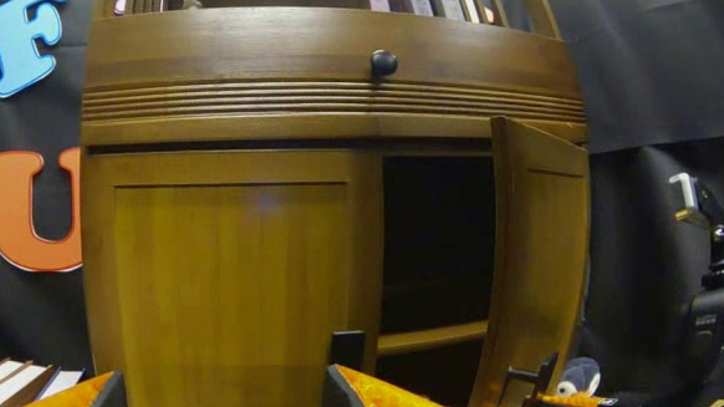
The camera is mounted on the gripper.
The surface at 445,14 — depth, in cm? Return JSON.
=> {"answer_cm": 63.6}
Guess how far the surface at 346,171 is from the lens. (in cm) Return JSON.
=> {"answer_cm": 34.2}
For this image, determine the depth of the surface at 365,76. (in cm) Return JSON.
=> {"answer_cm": 34.8}
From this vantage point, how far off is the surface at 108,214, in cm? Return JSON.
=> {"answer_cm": 27.4}
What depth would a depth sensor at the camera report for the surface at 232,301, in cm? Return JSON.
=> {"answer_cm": 31.9}
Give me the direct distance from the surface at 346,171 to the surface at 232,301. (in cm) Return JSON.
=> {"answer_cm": 16.2}
